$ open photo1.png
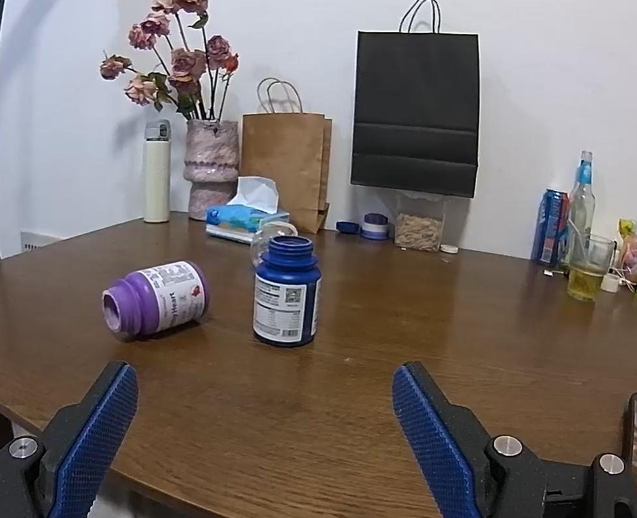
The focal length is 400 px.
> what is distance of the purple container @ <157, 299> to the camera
35.0 cm
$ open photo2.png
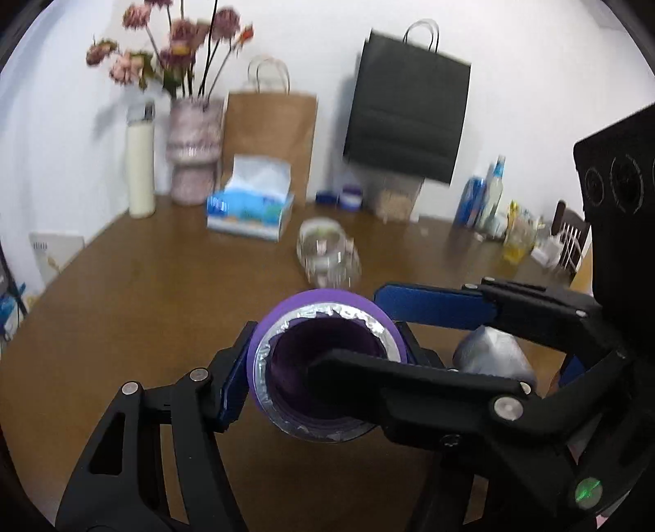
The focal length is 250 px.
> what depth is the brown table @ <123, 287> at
23.8 cm
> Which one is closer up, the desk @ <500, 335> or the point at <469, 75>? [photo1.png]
the desk @ <500, 335>
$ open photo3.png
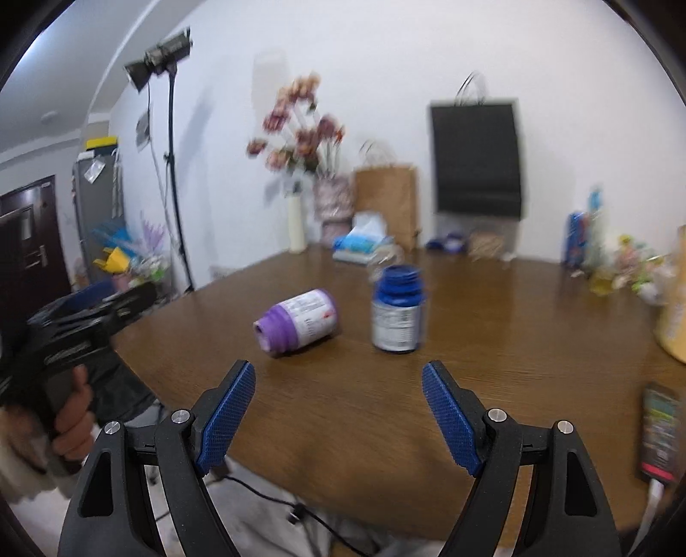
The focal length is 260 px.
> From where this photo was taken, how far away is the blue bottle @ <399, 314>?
28.7 cm
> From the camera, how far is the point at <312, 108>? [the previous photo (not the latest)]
49.7 cm
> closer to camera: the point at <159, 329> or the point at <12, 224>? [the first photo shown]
the point at <159, 329>
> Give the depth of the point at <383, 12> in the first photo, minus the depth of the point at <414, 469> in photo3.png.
63.7 cm
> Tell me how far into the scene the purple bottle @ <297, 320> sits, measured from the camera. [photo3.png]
30.9 cm
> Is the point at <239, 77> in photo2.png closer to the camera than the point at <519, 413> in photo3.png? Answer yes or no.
no
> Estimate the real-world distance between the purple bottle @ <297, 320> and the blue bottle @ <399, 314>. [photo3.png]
11.9 cm
